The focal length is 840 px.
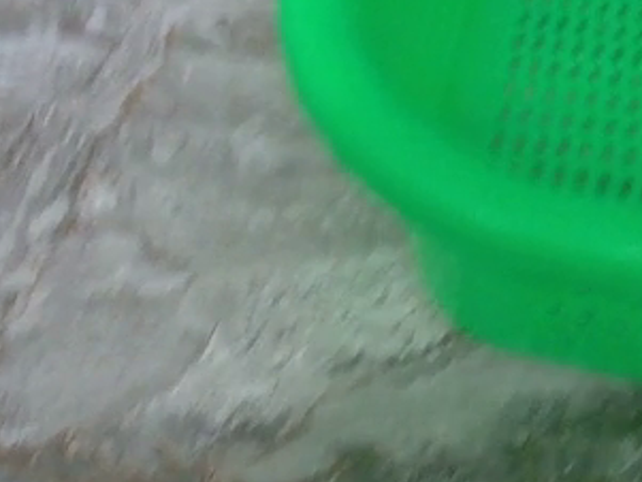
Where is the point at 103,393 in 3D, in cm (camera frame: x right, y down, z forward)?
(-5.8, 4.1, 21.8)

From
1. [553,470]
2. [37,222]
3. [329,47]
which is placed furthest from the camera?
[37,222]

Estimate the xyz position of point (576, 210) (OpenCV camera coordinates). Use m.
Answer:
(0.041, -0.005, 0.137)

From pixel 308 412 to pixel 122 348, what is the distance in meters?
0.055

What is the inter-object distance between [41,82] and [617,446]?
21.6cm

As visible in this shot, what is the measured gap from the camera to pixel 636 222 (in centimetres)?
13.5

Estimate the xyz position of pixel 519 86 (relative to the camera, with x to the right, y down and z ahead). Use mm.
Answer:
(64, -49, 277)

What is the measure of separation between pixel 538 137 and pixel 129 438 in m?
0.153

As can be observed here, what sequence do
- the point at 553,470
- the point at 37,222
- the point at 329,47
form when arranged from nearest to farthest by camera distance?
the point at 329,47, the point at 553,470, the point at 37,222

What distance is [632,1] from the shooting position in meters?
0.303

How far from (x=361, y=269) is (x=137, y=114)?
0.313 feet

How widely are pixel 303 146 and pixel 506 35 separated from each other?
0.080 metres

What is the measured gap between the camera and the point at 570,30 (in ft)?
0.960

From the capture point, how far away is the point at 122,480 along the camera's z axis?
0.667ft

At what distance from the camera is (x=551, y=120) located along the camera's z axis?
26.8cm

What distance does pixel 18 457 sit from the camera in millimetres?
207

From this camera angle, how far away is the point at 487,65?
28.0cm

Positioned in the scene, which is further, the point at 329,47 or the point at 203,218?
the point at 203,218

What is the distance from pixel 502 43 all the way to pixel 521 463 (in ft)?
0.479

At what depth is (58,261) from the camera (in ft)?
0.799

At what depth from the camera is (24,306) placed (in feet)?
0.767

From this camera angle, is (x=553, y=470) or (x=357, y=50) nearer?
(x=357, y=50)

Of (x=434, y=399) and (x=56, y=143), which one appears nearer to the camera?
(x=434, y=399)
